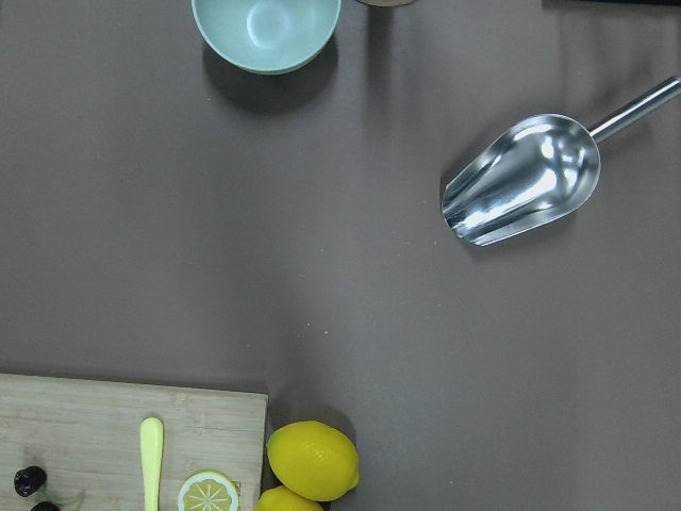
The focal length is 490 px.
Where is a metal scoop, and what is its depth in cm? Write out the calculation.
Location: (540, 170)
Opposite edges: (549, 114), (584, 201)
Size in the image = √((584 − 549)² + (201 − 114)²) = 94 px
Physical size ≈ 8.8 cm
Depth = focal length × physical size ÷ size in the image = 490 × 8.8 ÷ 94 = 45.9 cm
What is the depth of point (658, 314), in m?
0.498
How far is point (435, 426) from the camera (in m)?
0.498
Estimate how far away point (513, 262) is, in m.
0.497
